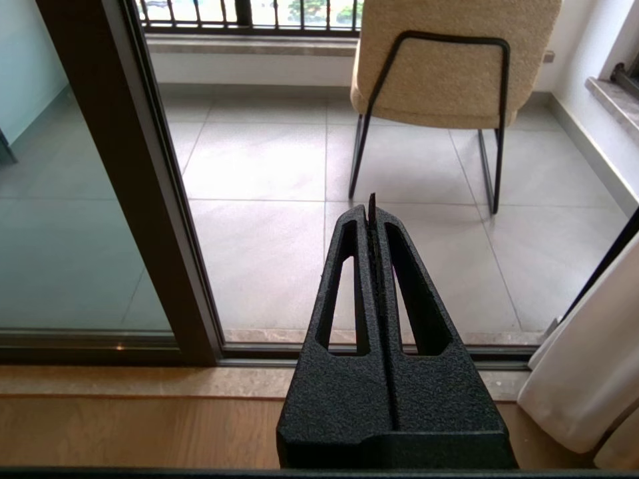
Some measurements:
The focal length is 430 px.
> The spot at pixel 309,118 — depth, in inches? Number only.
89
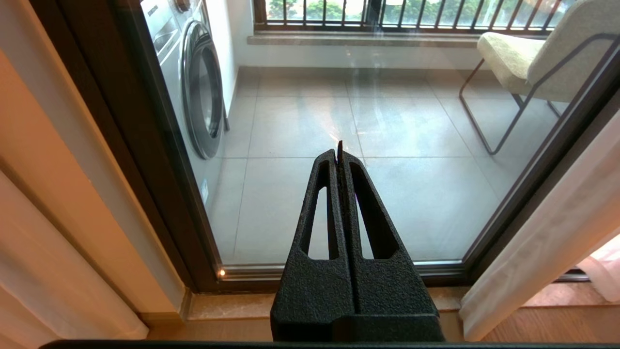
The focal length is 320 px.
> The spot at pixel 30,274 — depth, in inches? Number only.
27
